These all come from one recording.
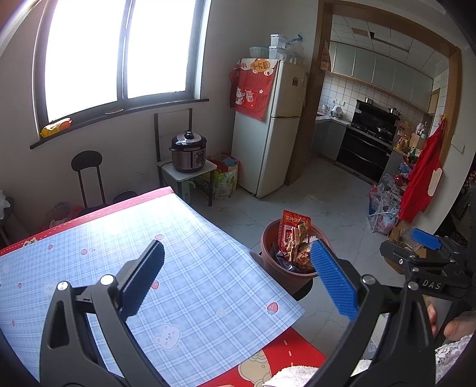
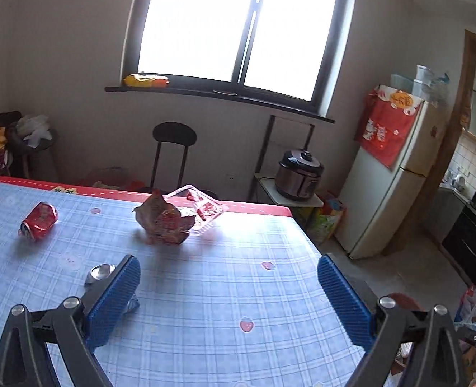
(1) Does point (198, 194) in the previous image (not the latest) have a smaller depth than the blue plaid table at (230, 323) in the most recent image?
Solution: No
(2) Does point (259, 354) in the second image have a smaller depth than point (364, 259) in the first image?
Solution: Yes
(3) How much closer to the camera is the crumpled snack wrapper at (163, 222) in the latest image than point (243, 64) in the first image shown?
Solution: 1.02m
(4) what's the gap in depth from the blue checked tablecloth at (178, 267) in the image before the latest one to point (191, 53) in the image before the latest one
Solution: 0.86m
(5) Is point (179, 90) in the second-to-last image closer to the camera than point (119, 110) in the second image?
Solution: No
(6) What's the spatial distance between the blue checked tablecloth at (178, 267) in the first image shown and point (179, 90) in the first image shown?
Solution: 1.57m
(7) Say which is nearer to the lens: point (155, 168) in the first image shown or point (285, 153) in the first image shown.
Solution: Point (155, 168) in the first image shown
